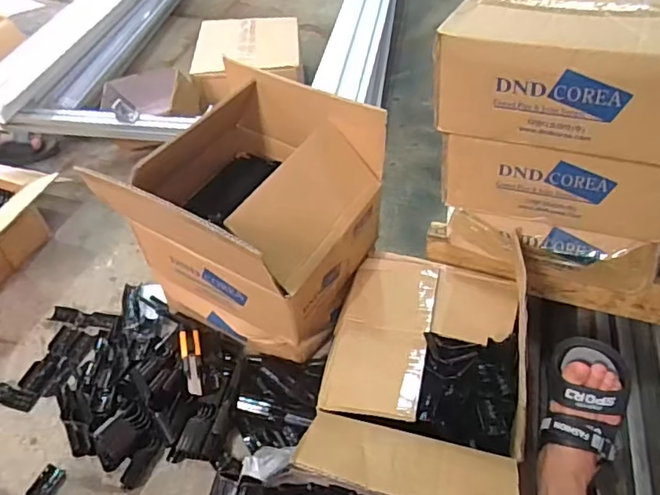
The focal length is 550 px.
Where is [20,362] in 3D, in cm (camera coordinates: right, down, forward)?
(-54.0, 20.2, 100.2)

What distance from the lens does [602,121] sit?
0.632 m

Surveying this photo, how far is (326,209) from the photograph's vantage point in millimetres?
807

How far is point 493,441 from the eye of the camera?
0.741 metres

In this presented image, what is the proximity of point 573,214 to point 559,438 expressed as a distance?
0.989 feet

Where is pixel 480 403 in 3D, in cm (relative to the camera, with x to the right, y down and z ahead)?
(21.4, 22.1, 77.1)

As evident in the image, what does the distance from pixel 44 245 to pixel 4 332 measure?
0.214 m

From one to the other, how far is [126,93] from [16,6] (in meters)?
0.723

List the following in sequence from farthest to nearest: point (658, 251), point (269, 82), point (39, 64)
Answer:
point (39, 64) > point (269, 82) > point (658, 251)

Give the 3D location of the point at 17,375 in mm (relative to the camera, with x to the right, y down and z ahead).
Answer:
(-533, 221, 982)

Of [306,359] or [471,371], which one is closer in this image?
[471,371]

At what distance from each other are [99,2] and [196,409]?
47.84 inches

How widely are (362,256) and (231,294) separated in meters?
0.236

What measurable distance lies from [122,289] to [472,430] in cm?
71.6

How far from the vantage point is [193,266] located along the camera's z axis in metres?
0.857

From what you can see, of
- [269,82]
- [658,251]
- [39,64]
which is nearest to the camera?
[658,251]

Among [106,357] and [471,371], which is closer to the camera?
[471,371]

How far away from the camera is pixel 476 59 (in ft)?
2.145

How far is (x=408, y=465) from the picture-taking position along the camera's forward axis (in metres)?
0.651

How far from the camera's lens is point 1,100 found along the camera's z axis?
4.185ft

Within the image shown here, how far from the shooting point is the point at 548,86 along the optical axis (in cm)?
62.9

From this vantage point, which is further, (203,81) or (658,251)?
(203,81)

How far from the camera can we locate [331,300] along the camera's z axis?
35.98 inches
